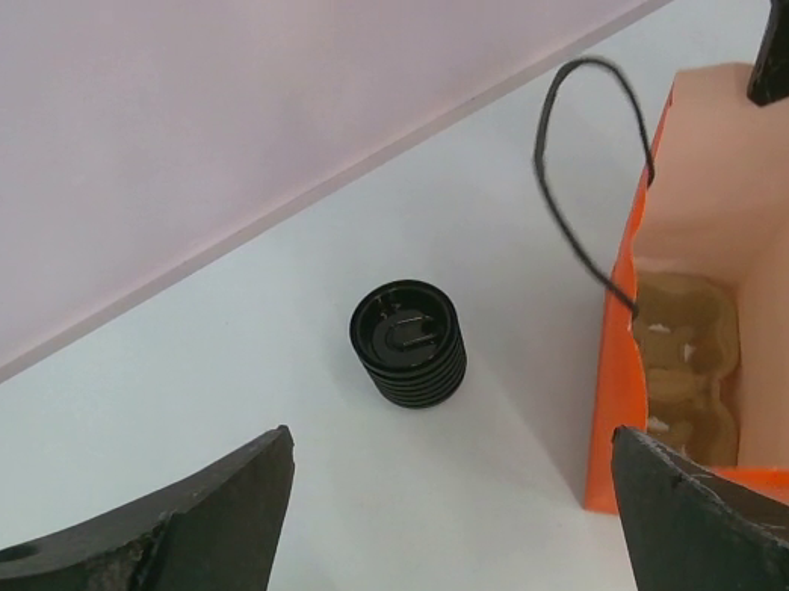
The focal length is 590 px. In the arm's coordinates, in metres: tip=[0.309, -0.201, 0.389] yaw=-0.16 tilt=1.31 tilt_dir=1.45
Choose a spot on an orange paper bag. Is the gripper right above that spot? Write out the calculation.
Orange paper bag: at (782, 203)
Going straight down, the gripper lands at: (520, 572)
Gap right in the image ≈ 0.197 m
Gap up in the image ≈ 0.220 m
Image right, in the arm's axes = (cos(yaw), sin(yaw)) = (cos(-0.16), sin(-0.16)) = (0.987, -0.159)
Image up, in the arm's axes = (-sin(yaw), cos(yaw)) = (0.159, 0.987)
Move = gap right × image right + gap up × image up = 0.197 × (0.987, -0.159) + 0.220 × (0.159, 0.987) = (0.229, 0.186) m
Goal = tip + move = (0.309, -0.201) + (0.229, 0.186) = (0.538, -0.015) m
Distance to move = √(0.229² + 0.186²) = 0.295 m
Lined up (within 0.02 m)? 0.295 ≥ 0.02, so no
